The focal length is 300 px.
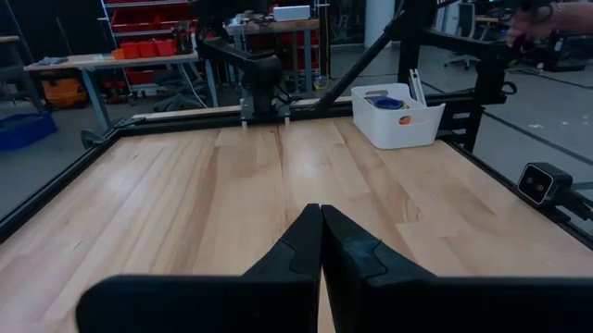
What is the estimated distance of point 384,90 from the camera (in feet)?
2.36

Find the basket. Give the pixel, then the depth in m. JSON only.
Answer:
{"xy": [408, 125], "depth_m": 0.563}

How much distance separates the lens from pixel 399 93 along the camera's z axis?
70.4cm

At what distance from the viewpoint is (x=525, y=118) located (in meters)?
2.91

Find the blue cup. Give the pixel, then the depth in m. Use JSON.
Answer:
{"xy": [389, 103], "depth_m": 0.634}

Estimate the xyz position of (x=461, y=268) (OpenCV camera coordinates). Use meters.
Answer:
(0.178, 0.108, 0.325)

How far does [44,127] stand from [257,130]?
3.54 meters

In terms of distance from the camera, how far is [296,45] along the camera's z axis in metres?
3.28

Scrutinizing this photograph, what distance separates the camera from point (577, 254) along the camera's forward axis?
13.10 inches

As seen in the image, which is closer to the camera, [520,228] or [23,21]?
[520,228]

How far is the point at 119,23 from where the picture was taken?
345.7 cm

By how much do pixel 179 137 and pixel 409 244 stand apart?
574mm

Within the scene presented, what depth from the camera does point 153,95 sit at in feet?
12.41

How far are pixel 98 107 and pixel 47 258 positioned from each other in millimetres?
3140

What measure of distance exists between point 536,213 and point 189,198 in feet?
1.64

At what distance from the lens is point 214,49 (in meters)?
0.69

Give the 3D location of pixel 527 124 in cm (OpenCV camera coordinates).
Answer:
(215.4, -42.6, 279.1)

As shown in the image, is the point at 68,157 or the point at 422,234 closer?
the point at 422,234

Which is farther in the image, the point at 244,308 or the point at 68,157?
the point at 68,157
